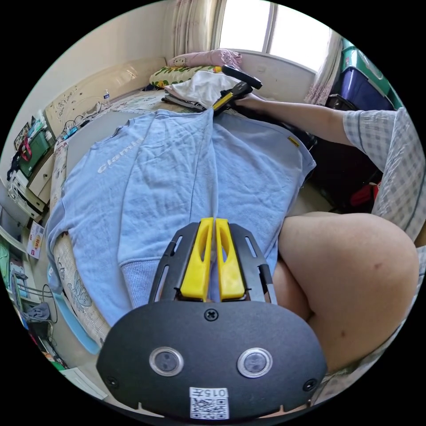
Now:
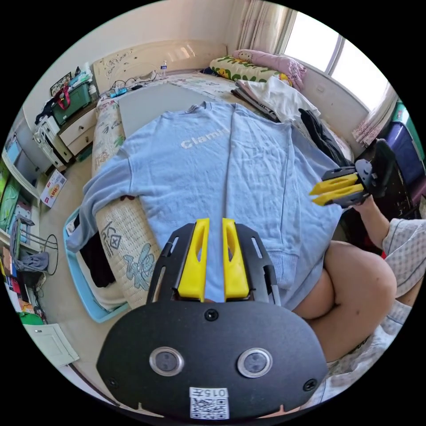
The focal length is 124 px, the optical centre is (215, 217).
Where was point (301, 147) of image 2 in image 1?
[228, 124]
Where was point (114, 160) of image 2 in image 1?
[58, 203]
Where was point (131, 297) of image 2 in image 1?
[81, 321]
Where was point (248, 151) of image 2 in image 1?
[155, 151]
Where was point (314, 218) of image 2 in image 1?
[247, 195]
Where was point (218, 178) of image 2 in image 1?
[119, 191]
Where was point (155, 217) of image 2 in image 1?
[75, 245]
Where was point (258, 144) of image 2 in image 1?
[169, 139]
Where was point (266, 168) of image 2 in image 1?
[174, 160]
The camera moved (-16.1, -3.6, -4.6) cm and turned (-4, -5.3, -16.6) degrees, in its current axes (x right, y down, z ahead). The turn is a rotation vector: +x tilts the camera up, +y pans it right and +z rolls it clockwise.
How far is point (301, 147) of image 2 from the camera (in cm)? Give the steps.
Match in image 1: (228, 124)
Lens distortion: too large to triangulate
Estimated depth ~ 35.3 cm
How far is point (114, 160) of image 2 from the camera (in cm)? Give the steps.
Match in image 1: (58, 203)
Lens distortion: too large to triangulate
Estimated depth ~ 28.8 cm
